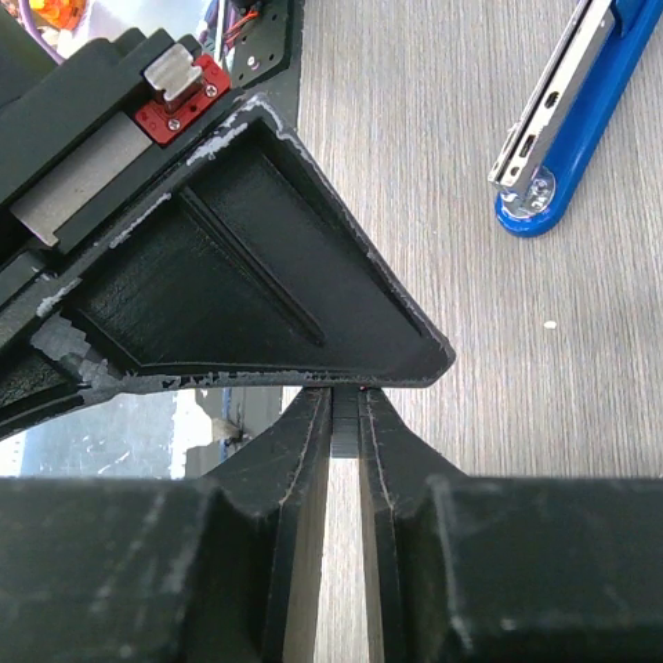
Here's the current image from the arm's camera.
Q: The blue stapler near (x=536, y=173) sits on which side of the fingers, left or right?
A: right
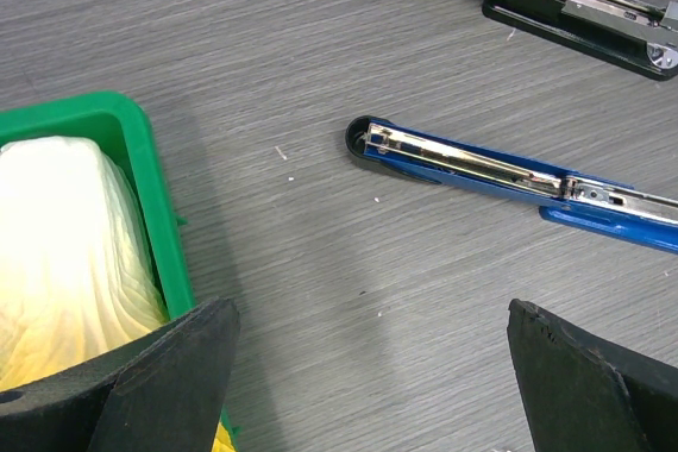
Q: The stapler near (x=572, y=198) sits on which side of the fingers, left or right?
A: right
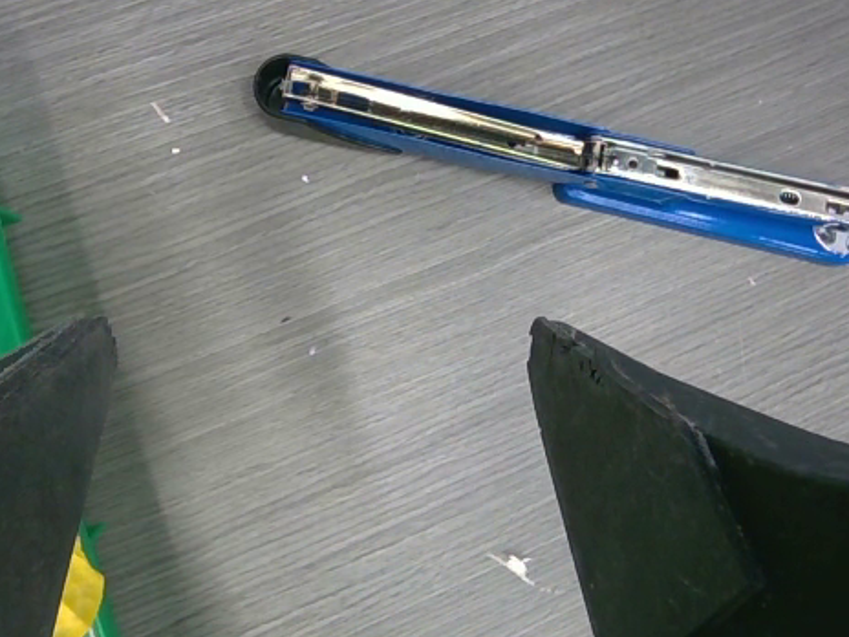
Q: The blue stapler near (x=632, y=178) sits on which side of the fingers, left or right?
A: right
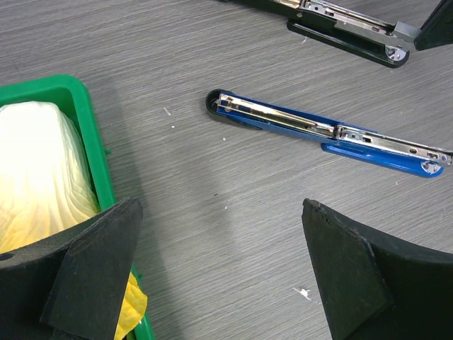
Q: The green basket near (x=64, y=90) sits on which side of the fingers, left or right?
A: left
